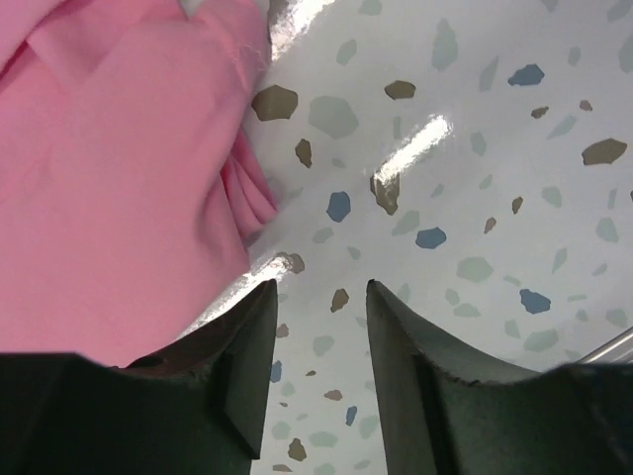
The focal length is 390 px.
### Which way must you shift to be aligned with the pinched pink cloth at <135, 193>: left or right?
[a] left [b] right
[a] left

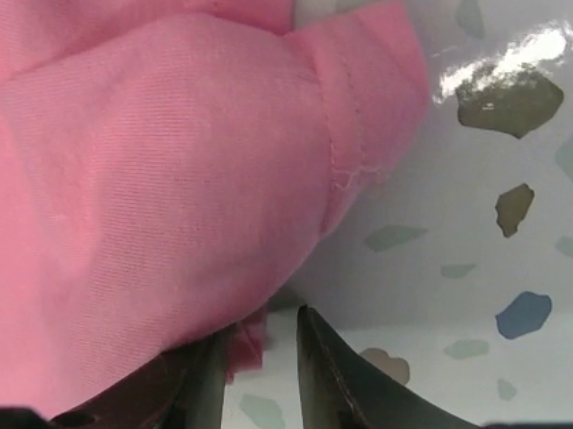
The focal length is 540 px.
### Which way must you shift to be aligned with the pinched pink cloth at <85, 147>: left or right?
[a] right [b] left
[b] left

